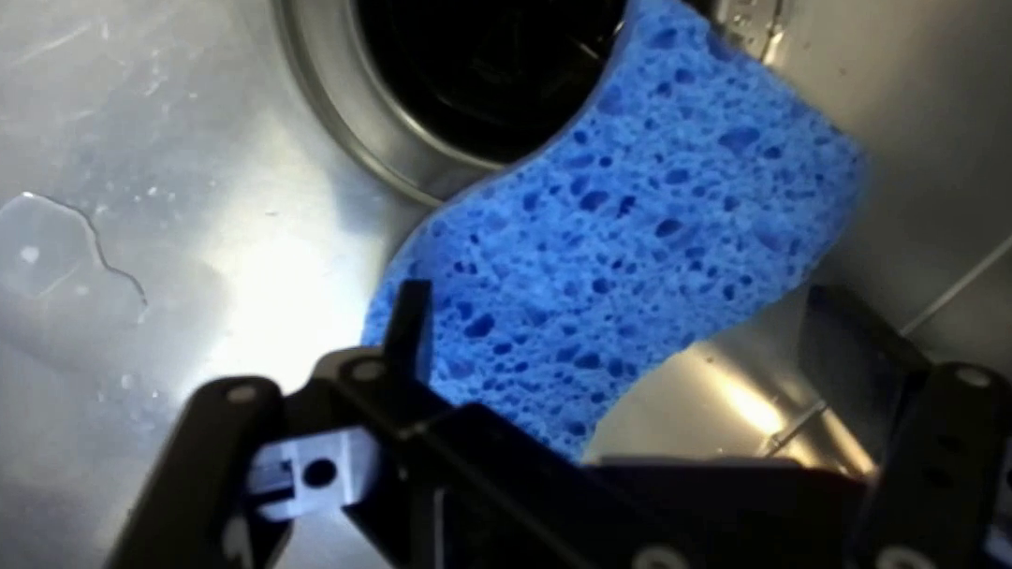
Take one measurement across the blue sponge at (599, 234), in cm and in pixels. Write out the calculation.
Real size: about 6.2 cm
Edge pixels: (520, 163), (711, 334)
Size in pixels = sqrt((711 - 520)^2 + (334 - 163)^2) = 256 px
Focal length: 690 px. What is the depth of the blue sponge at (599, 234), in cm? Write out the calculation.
Distance from the camera = focal length * real size / size in pixels = 690 * 6.2 / 256 = 16.7 cm
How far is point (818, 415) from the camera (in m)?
0.195
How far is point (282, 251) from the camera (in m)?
0.181
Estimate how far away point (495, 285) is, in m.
0.160
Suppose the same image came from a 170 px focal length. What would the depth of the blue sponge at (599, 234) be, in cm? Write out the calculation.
Distance from the camera = focal length * real size / size in pixels = 170 * 6.2 / 256 = 4.1 cm
